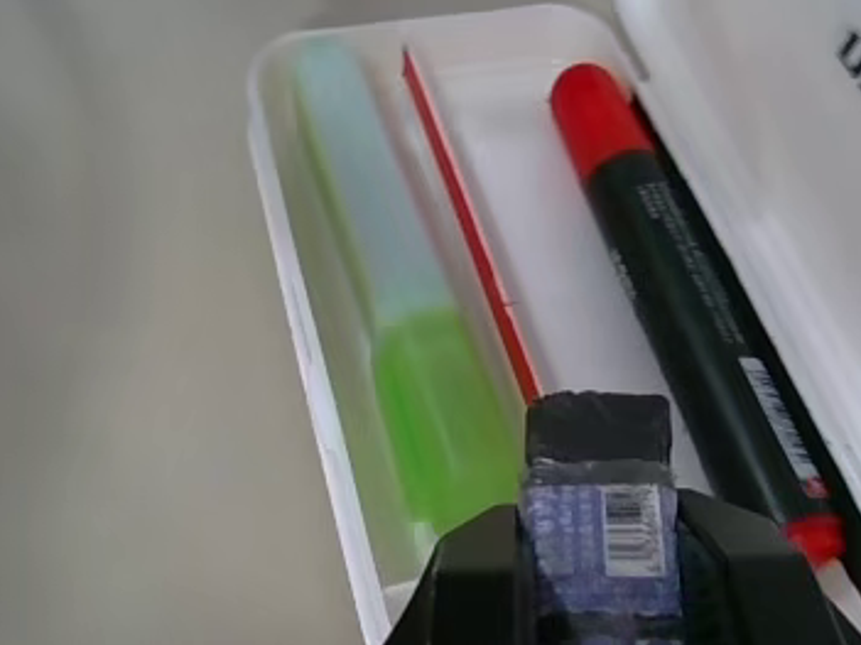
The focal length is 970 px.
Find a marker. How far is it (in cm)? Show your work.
Location: (754, 450)
Opposite edges: (651, 338), (729, 301)
Apparent size = sqrt((729 - 651)^2 + (338 - 301)^2) = 86 px
Real size ≈ 1.6 cm
Distance = focal length * real size / apparent size = 970 * 1.6 / 86 = 18.0 cm
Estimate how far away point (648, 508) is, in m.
0.087
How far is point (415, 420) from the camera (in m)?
0.169
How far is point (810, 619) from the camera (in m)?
0.074
